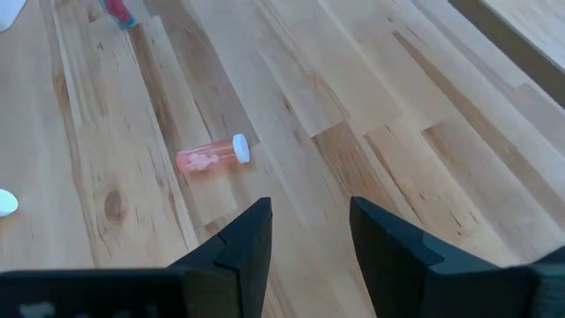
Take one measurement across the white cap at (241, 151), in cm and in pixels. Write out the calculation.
Physical span ≈ 2.6 cm
Endpoints: (237, 134), (244, 162)
Apparent span = √((244 − 237)² + (162 − 134)²) = 29 px
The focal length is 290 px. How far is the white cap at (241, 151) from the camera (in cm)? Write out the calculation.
Depth = focal length × physical span ÷ apparent span = 290 × 2.6 ÷ 29 = 26.0 cm
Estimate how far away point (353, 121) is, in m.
0.277
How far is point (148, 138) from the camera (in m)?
0.296
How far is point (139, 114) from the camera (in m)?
0.309
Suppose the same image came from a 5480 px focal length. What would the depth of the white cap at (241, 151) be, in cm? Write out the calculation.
Depth = focal length × physical span ÷ apparent span = 5480 × 2.6 ÷ 29 = 491.3 cm
